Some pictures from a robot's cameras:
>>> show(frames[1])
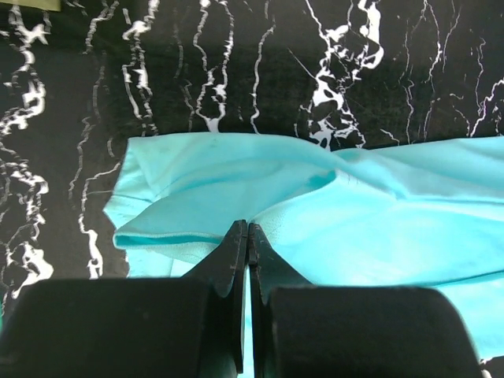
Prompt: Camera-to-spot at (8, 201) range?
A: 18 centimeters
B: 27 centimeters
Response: B

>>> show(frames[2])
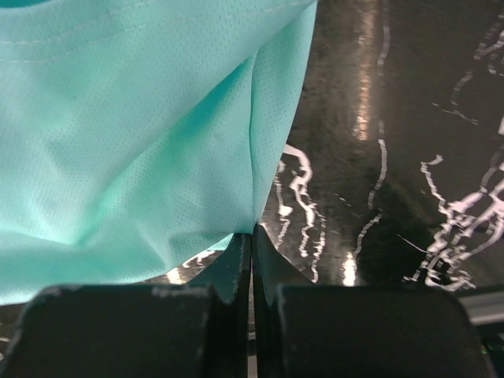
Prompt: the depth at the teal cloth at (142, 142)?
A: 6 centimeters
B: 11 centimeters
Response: B

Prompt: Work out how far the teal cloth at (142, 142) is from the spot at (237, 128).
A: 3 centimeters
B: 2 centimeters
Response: A

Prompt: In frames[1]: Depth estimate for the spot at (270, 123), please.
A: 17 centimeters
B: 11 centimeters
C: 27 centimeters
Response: C

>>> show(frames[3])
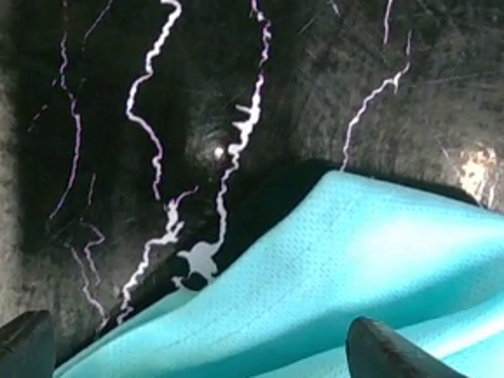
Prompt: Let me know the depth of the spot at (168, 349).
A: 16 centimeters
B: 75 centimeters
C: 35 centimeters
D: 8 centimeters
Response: A

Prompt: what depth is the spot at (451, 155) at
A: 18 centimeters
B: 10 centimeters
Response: A

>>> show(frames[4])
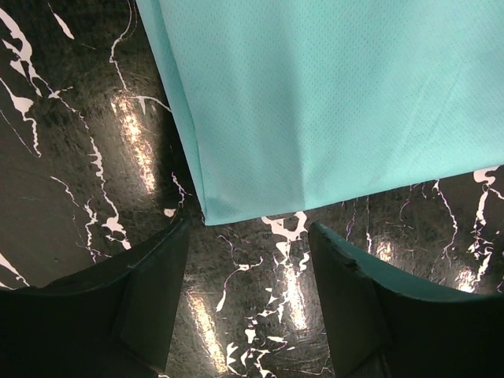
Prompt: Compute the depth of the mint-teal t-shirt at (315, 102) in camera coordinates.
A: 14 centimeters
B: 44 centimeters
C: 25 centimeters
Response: A

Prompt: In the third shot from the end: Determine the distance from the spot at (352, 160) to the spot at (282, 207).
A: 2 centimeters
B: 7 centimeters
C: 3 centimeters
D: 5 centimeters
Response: D

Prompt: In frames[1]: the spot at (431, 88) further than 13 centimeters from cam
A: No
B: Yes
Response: B

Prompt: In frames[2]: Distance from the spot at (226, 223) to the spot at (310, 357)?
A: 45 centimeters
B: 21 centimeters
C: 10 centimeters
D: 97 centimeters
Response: C

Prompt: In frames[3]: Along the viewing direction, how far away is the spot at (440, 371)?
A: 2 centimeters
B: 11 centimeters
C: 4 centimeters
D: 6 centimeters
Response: B

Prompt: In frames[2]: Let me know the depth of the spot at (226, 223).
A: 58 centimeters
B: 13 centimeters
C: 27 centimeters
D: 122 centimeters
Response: B

